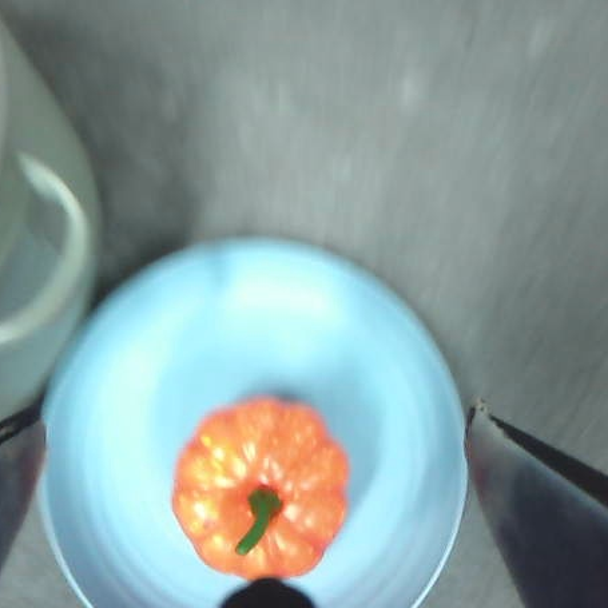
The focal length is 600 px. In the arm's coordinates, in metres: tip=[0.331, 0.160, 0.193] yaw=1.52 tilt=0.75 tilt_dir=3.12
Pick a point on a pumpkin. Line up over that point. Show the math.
Pumpkin: pixel (261, 503)
Where the gripper would land: (260, 479)
Offset right in the image ≈ 0.000 m
Offset up in the image ≈ -0.009 m
Image right, in the arm's axes = (cos(yaw), sin(yaw)) = (cos(1.52), sin(1.52)) = (0.051, 0.999)
Image up, in the arm's axes = (-sin(yaw), cos(yaw)) = (-0.999, 0.051)
Move = offset right × image right + offset up × image up = 0.000 × (0.051, 0.999) + (-0.009) × (-0.999, 0.051) = (0.009, 0.000) m
Goal = tip + move = (0.331, 0.160) + (0.009, 0.000) = (0.340, 0.160) m
Distance to move = √(0.009² + 0.000²) = 0.009 m
Lined up before moving (within 0.02 m)? 0.009 < 0.02, so yes
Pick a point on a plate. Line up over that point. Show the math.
Plate: pixel (247, 322)
Where the gripper would land: (260, 479)
Offset right in the image ≈ -0.008 m
Offset up in the image ≈ 0.085 m
Image right, in the arm's axes = (cos(yaw), sin(yaw)) = (cos(1.52), sin(1.52)) = (0.051, 0.999)
Image up, in the arm's axes = (-sin(yaw), cos(yaw)) = (-0.999, 0.051)
Move = offset right × image right + offset up × image up = -0.008 × (0.051, 0.999) + 0.085 × (-0.999, 0.051) = (-0.085, -0.004) m
Goal = tip + move = (0.331, 0.160) + (-0.085, -0.004) = (0.246, 0.156) m
Distance to move = √((-0.085)² + (-0.004)²) = 0.085 m
Lined up before moving (within 0.02 m)? 0.085 ≥ 0.02, so no
